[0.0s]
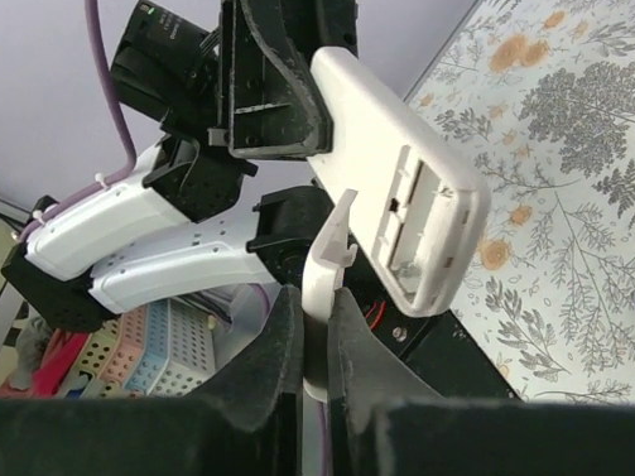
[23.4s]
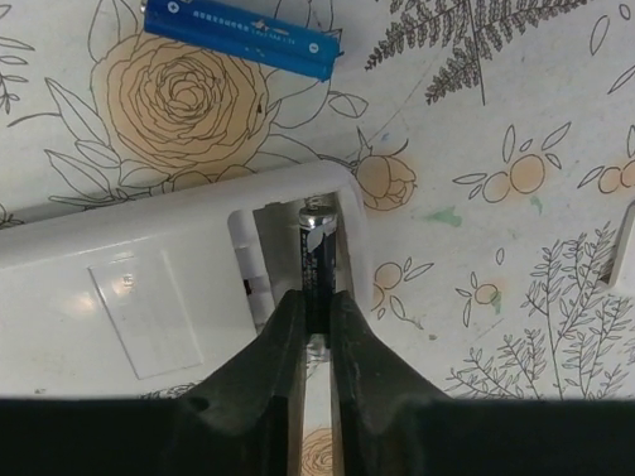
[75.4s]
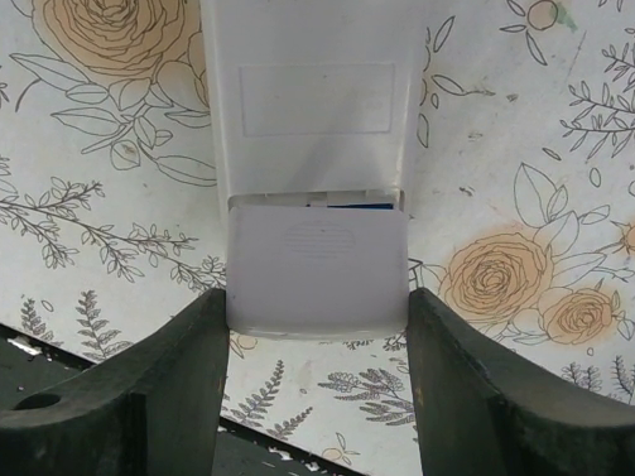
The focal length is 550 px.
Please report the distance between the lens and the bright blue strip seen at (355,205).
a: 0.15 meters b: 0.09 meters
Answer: a: 0.15 meters
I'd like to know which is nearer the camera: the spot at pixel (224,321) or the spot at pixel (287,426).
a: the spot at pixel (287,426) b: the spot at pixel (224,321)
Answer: b: the spot at pixel (224,321)
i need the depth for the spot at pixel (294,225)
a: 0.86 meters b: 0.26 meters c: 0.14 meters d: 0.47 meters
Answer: c: 0.14 meters
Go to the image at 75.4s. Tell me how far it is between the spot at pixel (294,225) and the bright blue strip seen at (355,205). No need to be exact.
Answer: 0.02 meters
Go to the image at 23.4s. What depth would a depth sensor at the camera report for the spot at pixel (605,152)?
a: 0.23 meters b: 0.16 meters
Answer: b: 0.16 meters
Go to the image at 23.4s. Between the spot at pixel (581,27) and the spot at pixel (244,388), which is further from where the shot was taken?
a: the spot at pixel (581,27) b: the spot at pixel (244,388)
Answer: a: the spot at pixel (581,27)
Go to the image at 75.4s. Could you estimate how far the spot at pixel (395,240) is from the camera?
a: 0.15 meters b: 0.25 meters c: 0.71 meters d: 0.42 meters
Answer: a: 0.15 meters
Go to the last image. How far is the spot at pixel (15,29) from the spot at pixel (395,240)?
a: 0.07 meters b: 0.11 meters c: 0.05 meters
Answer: b: 0.11 meters
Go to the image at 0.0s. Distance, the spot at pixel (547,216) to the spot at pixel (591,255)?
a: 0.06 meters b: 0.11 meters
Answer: a: 0.06 meters
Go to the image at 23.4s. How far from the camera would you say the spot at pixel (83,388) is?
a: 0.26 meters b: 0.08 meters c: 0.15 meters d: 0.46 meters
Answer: c: 0.15 meters
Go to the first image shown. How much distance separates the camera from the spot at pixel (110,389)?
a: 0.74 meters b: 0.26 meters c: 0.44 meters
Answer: a: 0.74 meters
